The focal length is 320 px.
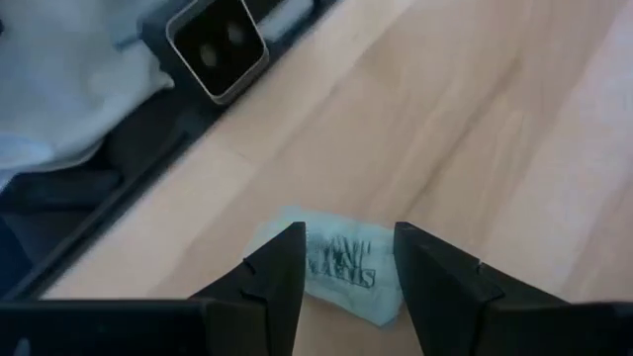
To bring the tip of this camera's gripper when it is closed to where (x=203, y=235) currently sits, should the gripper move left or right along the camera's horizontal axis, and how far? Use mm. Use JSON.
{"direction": "left", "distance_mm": 61}

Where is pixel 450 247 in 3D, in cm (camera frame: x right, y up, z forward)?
(3.5, -1.8, 8.4)

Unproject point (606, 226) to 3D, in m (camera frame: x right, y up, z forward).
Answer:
(0.094, -0.015, 0.104)

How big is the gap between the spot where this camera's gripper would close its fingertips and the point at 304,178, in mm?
44

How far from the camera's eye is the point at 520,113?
0.135 meters

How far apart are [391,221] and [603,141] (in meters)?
0.084

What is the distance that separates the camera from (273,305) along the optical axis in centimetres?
6.3

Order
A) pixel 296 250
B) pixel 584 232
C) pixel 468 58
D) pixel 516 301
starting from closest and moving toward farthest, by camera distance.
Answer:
pixel 516 301, pixel 296 250, pixel 584 232, pixel 468 58

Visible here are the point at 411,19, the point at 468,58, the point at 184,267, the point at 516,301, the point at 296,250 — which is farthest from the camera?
the point at 411,19

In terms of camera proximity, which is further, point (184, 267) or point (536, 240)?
point (184, 267)

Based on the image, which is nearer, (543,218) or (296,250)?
(296,250)

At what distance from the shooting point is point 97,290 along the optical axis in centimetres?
14.2

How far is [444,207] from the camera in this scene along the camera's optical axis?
0.397 ft

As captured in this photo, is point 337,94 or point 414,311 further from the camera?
point 337,94

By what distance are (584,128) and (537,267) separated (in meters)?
0.062

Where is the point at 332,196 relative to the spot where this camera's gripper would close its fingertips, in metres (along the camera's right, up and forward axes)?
(-0.004, 0.012, 0.027)

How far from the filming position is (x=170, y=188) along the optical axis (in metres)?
0.163

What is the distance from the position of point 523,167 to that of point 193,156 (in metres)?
0.153

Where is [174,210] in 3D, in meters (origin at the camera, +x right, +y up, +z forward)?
(-0.069, -0.014, 0.155)

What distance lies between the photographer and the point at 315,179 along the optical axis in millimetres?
143

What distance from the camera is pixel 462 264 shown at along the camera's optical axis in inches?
2.90

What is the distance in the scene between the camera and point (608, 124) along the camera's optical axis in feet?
0.401

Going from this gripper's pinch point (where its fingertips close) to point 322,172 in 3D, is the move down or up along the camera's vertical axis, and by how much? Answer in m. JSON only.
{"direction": "up", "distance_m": 0.022}

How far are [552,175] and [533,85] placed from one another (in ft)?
0.155

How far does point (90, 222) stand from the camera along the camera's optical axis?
6.39 inches

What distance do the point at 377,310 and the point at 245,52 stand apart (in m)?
0.137

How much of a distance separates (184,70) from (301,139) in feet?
0.211
